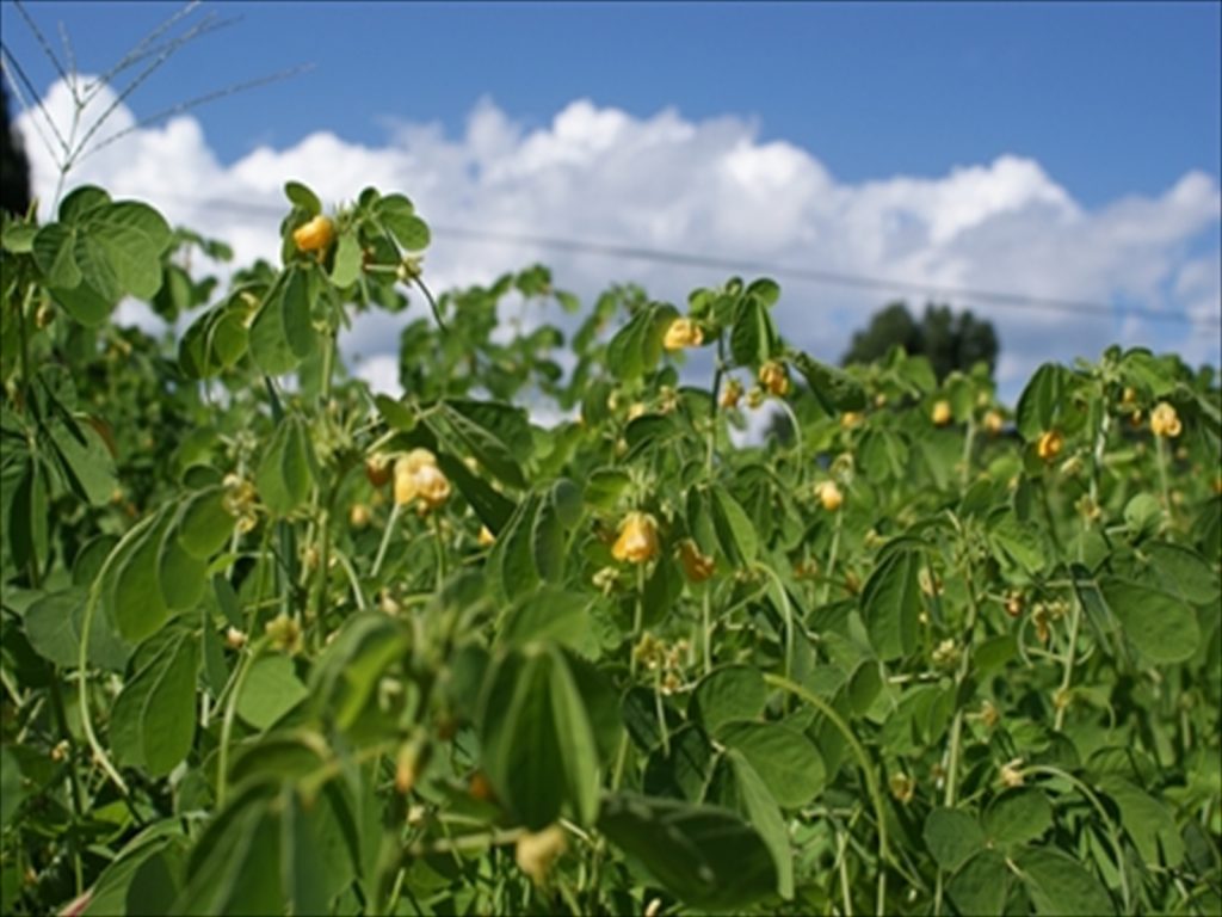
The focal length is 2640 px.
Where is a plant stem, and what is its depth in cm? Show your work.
Location: (230, 719)
Opposite edges: (216, 807), (260, 638)
Apparent span = sqrt((260 - 216)**2 + (807 - 638)**2) = 175 px
Physical span ~ 6.4 cm
Distance = focal length * physical span / apparent span = 2640 * 6.4 / 175 = 96.5 cm
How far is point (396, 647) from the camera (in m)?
0.78
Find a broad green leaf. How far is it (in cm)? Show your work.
Location: (538, 737)
Opposite edges: (520, 652), (555, 818)
Apparent span = sqrt((555 - 520)**2 + (818 - 652)**2) = 170 px
Physical span ~ 5.0 cm
Distance = focal length * physical span / apparent span = 2640 * 5.0 / 170 = 77.6 cm
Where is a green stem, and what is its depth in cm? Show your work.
Location: (85, 651)
Opposite edges: (106, 775), (136, 523)
Apparent span = sqrt((136 - 106)**2 + (775 - 523)**2) = 254 px
Physical span ~ 11.1 cm
Distance = focal length * physical span / apparent span = 2640 * 11.1 / 254 = 115.4 cm
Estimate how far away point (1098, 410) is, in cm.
150.9
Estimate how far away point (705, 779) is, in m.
1.06
